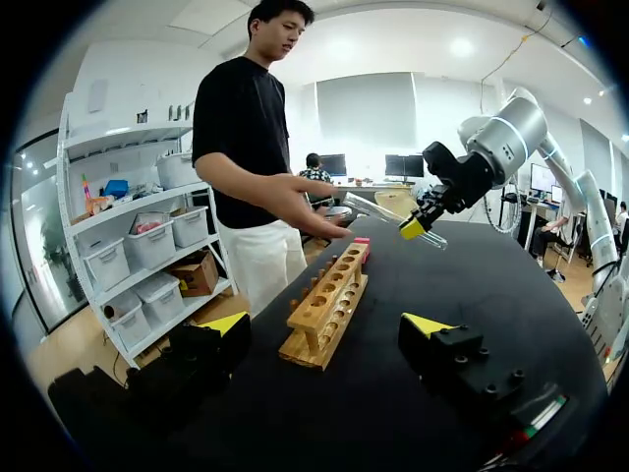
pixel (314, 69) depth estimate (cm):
215
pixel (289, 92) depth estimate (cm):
252
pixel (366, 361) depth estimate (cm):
24
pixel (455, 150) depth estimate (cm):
216
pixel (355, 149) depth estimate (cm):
274
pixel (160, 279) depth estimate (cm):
113
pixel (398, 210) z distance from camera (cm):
190
